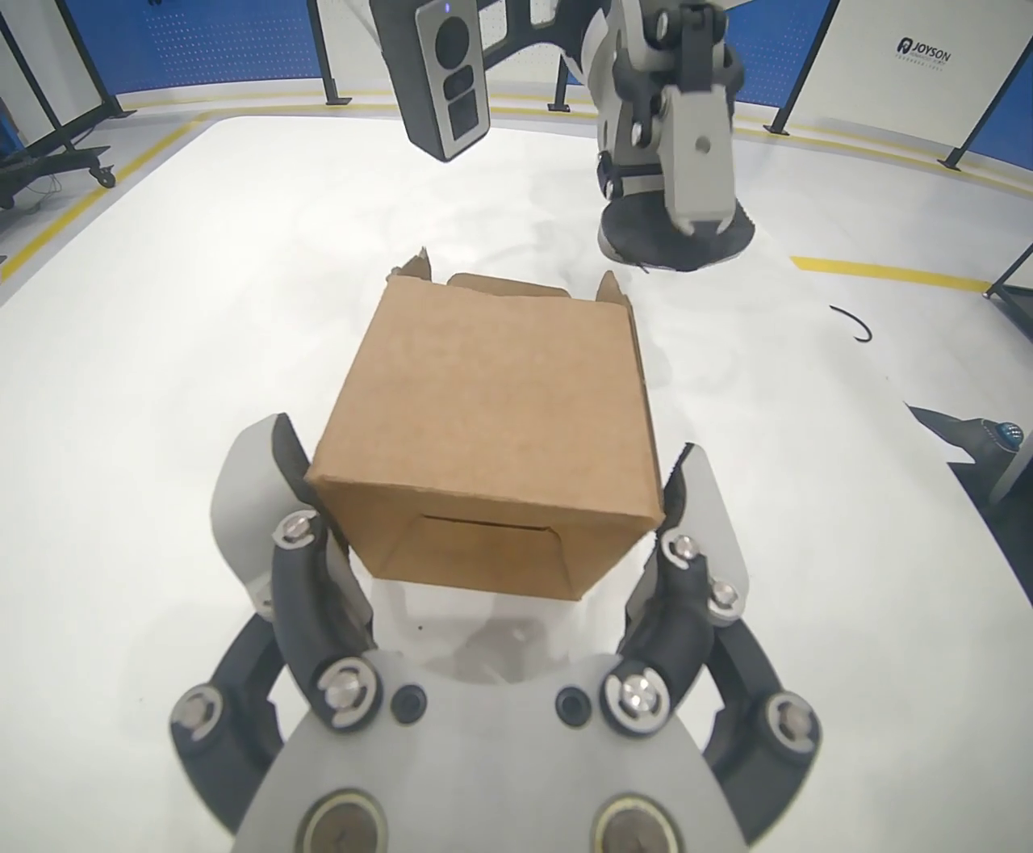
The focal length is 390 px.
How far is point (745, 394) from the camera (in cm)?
22.6
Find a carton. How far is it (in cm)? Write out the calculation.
Pixel: (493, 405)
Edges: (321, 438), (653, 436)
Size in pixels = √((653 − 321)² + (438 − 436)²) = 332 px
Physical size ≈ 8.3 cm
Distance = focal length × physical size ÷ size in pixels = 390 × 8.3 ÷ 332 = 9.8 cm
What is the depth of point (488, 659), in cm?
13.4
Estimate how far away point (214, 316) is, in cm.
23.2
